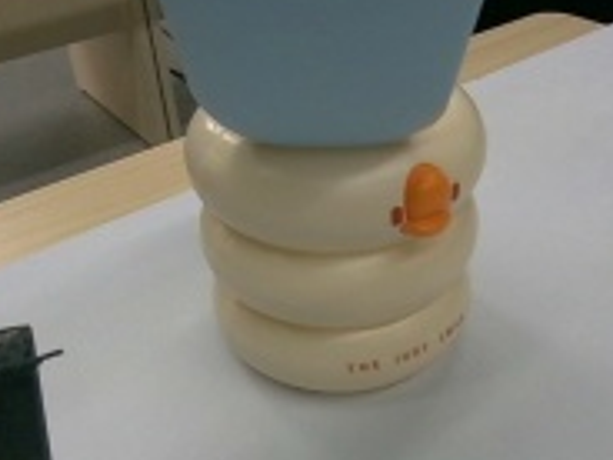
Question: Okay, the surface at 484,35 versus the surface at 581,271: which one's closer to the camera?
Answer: The surface at 581,271.

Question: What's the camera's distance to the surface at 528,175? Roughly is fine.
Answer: 0.40 m.

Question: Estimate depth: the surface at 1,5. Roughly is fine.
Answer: 1.53 m.

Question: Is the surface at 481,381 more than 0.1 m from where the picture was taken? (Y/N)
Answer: Y.

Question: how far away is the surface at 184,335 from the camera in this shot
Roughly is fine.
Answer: 0.31 m.

